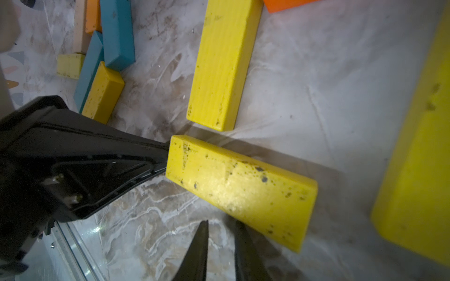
the short yellow plank seen at x=108, y=84 left-right relation to gripper - Left
move to the orange plank seen at x=91, y=13 in tool frame - Left 14.3 centimeters, then up 12.6 centimeters, then forward 14.5 centimeters
the yellow block seen at x=268, y=196 left or right of hand - Right
fingers-to-yellow block seen at x=268, y=196 vertical offset, gripper frame - Up 3.3 centimeters
Cam view up-or-down from the gripper's centerline for the short yellow plank seen at x=108, y=84 - Up
